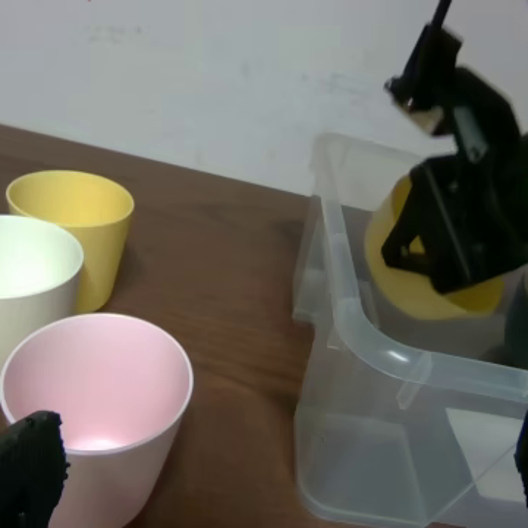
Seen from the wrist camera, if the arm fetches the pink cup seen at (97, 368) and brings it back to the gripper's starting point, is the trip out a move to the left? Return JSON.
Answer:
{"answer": "yes"}
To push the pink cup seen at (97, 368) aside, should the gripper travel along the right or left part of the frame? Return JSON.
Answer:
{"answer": "left"}
